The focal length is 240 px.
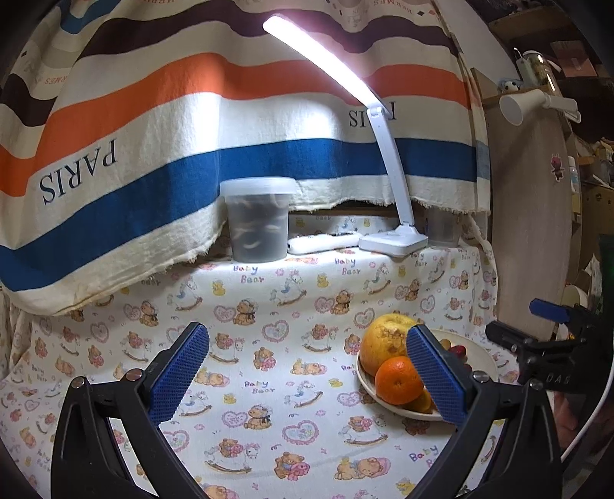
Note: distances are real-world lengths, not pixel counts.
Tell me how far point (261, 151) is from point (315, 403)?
35.7 centimetres

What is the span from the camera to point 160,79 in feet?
0.595

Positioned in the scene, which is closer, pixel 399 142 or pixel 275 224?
pixel 275 224

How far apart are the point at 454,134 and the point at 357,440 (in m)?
0.439

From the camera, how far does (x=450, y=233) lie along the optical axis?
39.3cm

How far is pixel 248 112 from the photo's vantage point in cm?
30.8

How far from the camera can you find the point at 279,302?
29.4cm

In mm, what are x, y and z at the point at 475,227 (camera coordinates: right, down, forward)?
(361, -62, 404)

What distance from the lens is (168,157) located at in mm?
207

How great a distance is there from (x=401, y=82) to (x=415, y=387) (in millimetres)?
429

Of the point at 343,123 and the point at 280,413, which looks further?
the point at 343,123

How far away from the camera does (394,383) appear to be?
183 millimetres

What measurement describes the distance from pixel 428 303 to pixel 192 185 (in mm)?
402

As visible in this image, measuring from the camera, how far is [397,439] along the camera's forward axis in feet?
0.539

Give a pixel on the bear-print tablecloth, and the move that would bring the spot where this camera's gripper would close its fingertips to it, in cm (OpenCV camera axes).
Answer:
(269, 329), offset (-4.8, 6.3, 17.0)

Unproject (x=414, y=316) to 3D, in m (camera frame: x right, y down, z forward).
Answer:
(0.186, 0.102, 0.365)

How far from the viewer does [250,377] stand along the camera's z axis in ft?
0.902

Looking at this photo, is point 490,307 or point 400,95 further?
point 490,307
